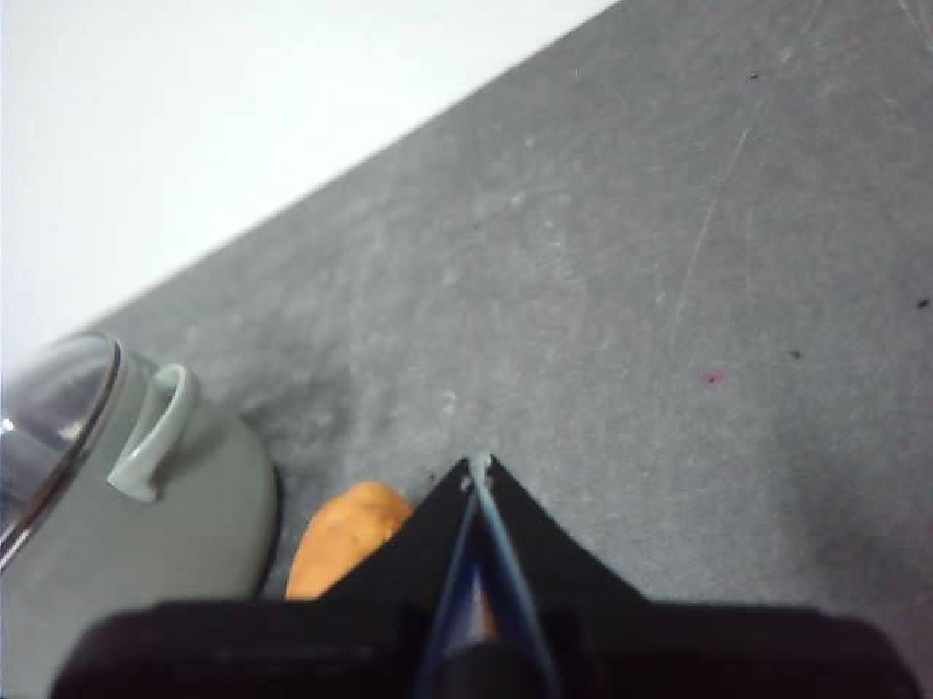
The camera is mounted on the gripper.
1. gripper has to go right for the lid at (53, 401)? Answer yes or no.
No.
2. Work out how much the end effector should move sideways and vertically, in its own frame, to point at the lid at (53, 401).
Left by 27.3 cm, down by 11.4 cm.
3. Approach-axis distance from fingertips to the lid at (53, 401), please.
Approx. 26.9 cm.
